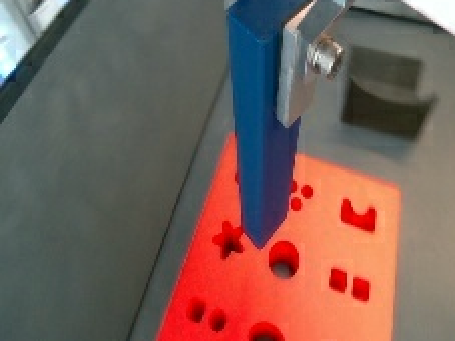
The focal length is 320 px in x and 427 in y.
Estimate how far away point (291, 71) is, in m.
0.116
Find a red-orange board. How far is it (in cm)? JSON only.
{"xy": [307, 315], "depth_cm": 33.2}
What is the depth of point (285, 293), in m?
0.343
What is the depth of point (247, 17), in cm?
11.9
